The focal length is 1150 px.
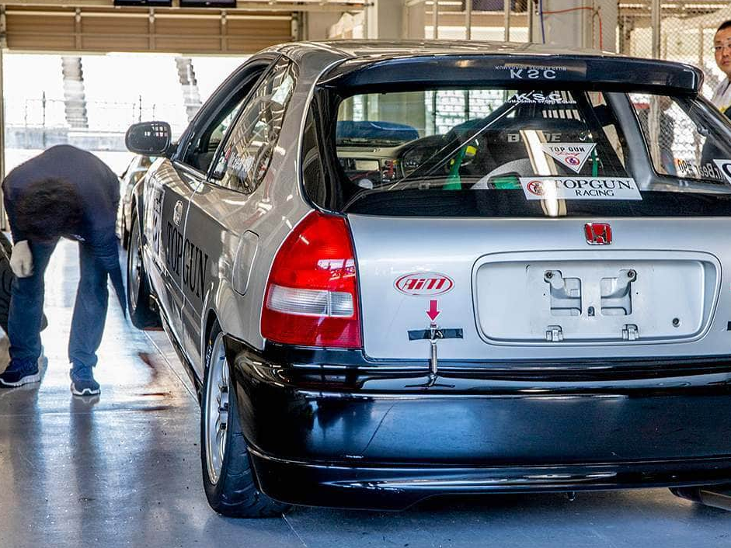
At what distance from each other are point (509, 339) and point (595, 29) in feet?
24.7

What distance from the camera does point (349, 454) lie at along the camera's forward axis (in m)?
3.08

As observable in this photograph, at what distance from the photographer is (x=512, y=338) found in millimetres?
3090

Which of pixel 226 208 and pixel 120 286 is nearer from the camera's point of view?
pixel 226 208

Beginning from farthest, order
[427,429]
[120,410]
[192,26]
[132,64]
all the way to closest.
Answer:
[132,64]
[192,26]
[120,410]
[427,429]

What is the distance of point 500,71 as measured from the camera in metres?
3.28

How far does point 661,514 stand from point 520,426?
1.05 meters

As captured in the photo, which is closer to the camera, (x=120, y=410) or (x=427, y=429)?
(x=427, y=429)

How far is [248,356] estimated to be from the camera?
10.7 ft

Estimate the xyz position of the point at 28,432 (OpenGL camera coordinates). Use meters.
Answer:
(-1.47, -0.69, -5.00)

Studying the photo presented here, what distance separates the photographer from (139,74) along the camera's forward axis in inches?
1984

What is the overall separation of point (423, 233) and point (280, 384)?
0.56 meters

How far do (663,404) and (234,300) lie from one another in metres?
1.27

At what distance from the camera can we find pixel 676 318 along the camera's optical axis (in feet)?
10.5

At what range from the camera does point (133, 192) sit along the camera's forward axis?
6.72 m

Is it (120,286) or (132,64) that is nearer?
(120,286)

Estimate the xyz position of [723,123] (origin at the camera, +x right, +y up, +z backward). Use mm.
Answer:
(1135, 476, -3646)

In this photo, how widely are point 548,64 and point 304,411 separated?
1224mm

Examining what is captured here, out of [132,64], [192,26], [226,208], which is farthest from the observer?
[132,64]

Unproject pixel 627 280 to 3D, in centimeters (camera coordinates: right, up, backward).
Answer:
(72, -2, -316)

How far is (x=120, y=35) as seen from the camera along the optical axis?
85.3 ft

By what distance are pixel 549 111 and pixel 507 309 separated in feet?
2.54

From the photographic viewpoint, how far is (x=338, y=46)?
12.6 feet
